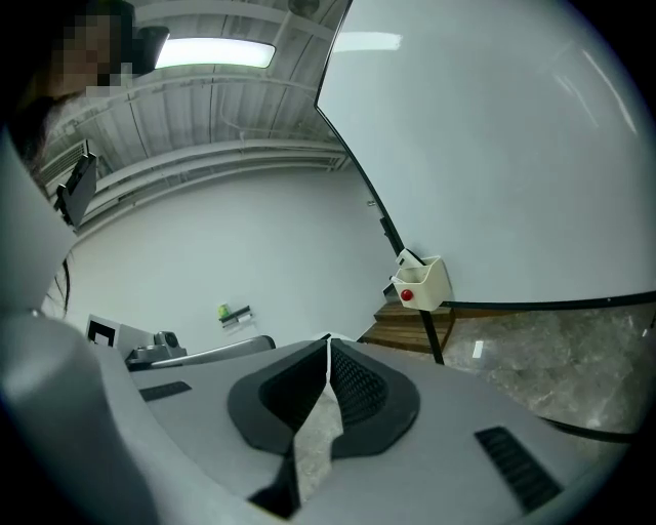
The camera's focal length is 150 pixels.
Let me know the depth of the boxy cream plastic holder at pixel (x=422, y=283). Reply in plain English.
By my estimate, the boxy cream plastic holder at pixel (x=422, y=283) is 33 cm from the camera.
For the white stick at pixel (x=396, y=279) and point (x=374, y=249), which is farther from the camera? Reply in plain English.
Measured from the camera, the farther of the white stick at pixel (x=396, y=279) and point (x=374, y=249) is point (x=374, y=249).
whether point (x=274, y=291) is farther from the viewer than point (x=433, y=163)
Answer yes or no.
yes
Say whether point (x=320, y=228) is located less than 300 cm from the camera that shot this. Answer yes or no.
yes
distance from camera to point (x=234, y=229)? Reply in plain English.
In this image, the depth of point (x=234, y=229) is roughly 138 cm.
Verify: point (x=259, y=188) has smaller depth from the camera than point (x=241, y=158). Answer yes or no.
no
How far is the boxy cream plastic holder at pixel (x=422, y=283) from point (x=374, y=249)? Reply in plain English.
From the boxy cream plastic holder at pixel (x=422, y=283) to point (x=374, y=249) it is 199 cm.
